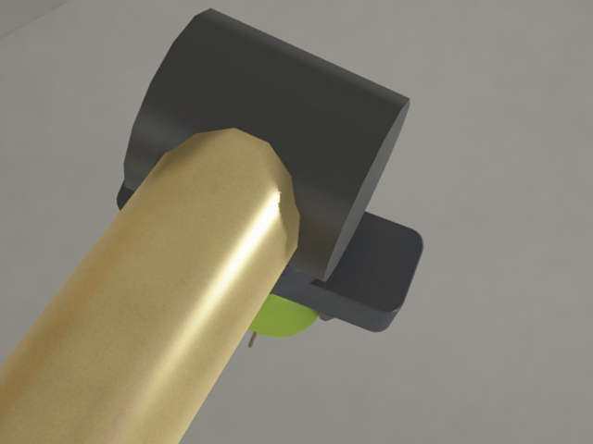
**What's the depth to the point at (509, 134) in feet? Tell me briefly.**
In camera coordinates, the point at (509, 134) has a depth of 6.6 ft.

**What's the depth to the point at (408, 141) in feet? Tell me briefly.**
In camera coordinates, the point at (408, 141) has a depth of 6.6 ft.

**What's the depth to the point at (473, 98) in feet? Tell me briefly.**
In camera coordinates, the point at (473, 98) has a depth of 6.7 ft.

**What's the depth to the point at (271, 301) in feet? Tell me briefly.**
In camera coordinates, the point at (271, 301) has a depth of 2.2 ft.

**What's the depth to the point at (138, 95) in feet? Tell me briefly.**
In camera coordinates, the point at (138, 95) has a depth of 6.7 ft.

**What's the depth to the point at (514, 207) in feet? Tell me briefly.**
In camera coordinates, the point at (514, 207) has a depth of 6.5 ft.

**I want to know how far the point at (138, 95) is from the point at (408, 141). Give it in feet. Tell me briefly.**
Between the point at (138, 95) and the point at (408, 141), the distance is 1.6 ft.

